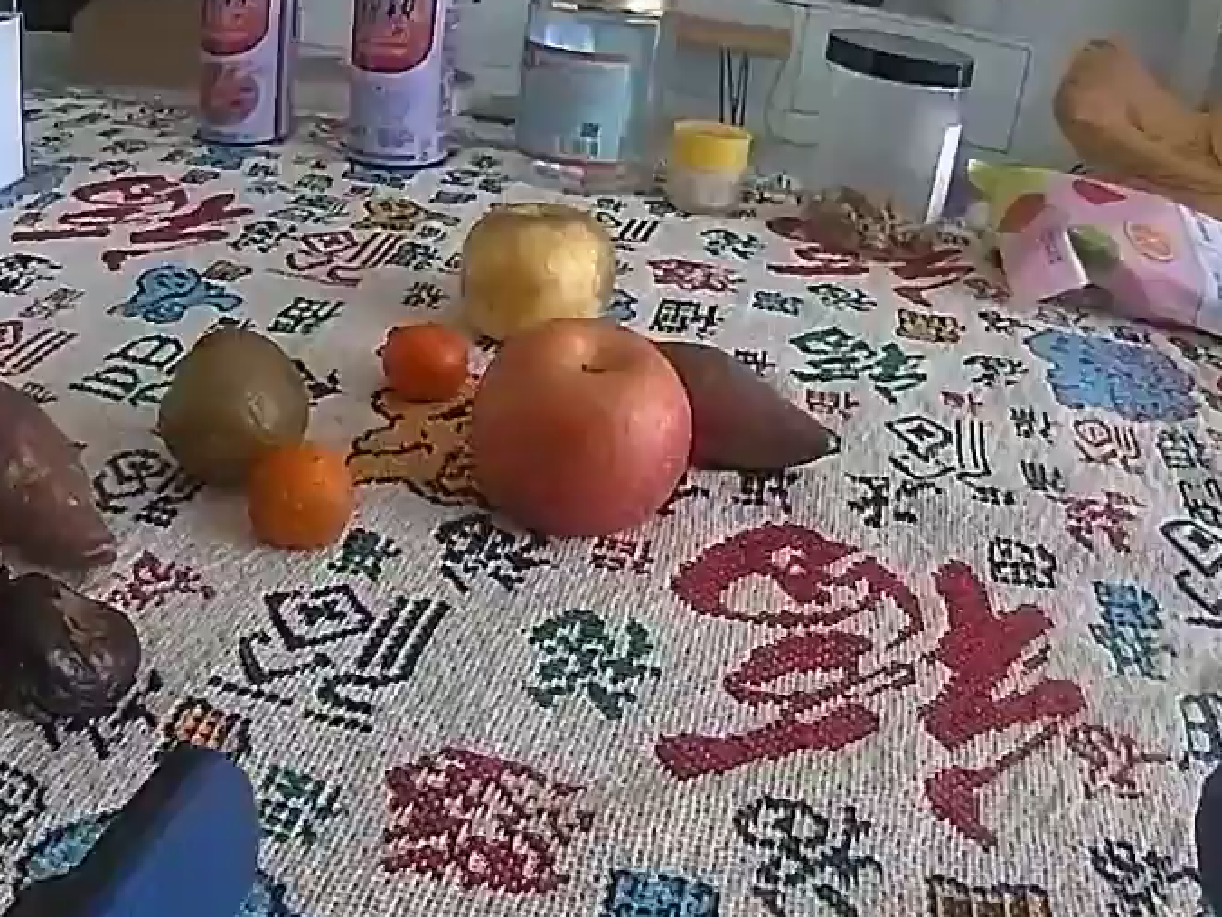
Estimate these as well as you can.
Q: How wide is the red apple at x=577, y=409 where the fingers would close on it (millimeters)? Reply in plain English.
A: I'd say 66 millimetres.
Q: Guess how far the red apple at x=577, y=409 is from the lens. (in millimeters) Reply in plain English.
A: Depth: 319 millimetres.
